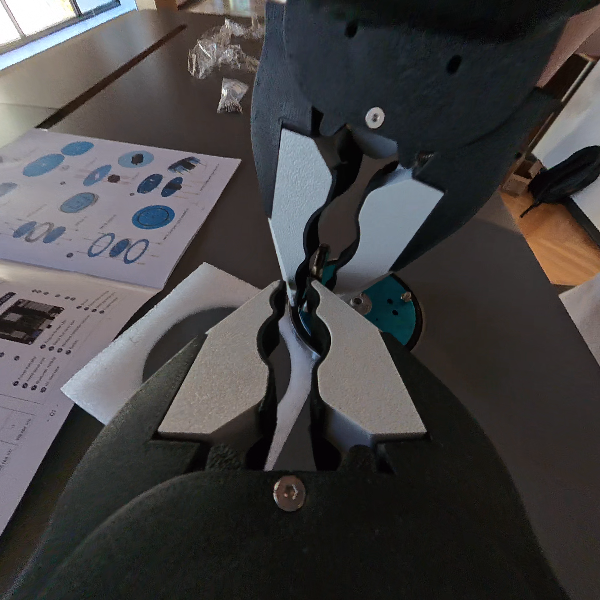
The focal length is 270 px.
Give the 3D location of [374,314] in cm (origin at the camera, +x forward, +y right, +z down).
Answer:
(18.2, 5.1, 1.1)

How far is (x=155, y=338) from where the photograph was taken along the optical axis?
17.2 cm

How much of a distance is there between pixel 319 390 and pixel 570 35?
133 millimetres

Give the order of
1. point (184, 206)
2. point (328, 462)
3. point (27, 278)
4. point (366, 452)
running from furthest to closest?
point (184, 206) > point (27, 278) > point (328, 462) > point (366, 452)

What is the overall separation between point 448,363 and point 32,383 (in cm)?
26.7

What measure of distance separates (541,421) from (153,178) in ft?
1.352

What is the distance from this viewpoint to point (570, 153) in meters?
2.317

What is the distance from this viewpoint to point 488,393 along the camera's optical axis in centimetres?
18.0

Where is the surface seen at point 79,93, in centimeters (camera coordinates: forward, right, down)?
(43.8, -35.4, -33.0)

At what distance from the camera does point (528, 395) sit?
180 mm

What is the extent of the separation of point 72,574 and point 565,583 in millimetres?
207

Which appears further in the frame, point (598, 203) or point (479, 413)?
point (598, 203)

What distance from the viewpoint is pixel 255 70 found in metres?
0.526

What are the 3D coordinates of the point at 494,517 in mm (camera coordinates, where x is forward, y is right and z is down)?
(49, 36, 41)

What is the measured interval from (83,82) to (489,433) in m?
0.726

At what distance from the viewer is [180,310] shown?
0.603 feet

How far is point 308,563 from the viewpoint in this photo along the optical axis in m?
0.041

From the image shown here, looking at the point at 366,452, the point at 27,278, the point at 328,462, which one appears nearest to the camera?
the point at 366,452

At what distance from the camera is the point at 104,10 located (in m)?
4.286

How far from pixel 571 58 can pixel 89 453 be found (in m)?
2.274

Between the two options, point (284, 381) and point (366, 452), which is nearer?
point (366, 452)

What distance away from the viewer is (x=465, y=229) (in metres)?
0.282

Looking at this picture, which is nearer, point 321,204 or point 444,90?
point 444,90
